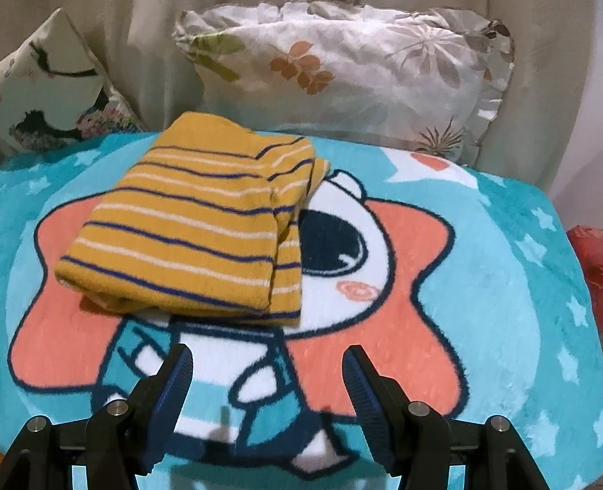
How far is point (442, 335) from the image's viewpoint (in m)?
0.235

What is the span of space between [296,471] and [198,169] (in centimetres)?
27.2

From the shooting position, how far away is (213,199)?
250 millimetres

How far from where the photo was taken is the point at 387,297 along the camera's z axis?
0.851 feet

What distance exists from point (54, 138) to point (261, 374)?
1.777 ft

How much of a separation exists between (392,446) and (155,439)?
0.066m

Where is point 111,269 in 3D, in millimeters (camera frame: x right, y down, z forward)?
(-144, 17, 194)

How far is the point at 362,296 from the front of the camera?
0.258 m

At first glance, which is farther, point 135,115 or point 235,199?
point 135,115

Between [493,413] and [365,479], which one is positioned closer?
[365,479]

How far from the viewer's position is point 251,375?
0.200 meters

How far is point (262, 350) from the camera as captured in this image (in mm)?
214

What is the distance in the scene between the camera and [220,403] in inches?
7.22

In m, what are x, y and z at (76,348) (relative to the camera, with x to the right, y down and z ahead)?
(-0.193, 0.087, 0.192)

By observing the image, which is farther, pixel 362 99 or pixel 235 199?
pixel 362 99

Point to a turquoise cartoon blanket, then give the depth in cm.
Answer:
(513, 287), 27.5 cm

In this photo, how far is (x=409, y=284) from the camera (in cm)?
27.1

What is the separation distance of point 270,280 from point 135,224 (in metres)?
0.121
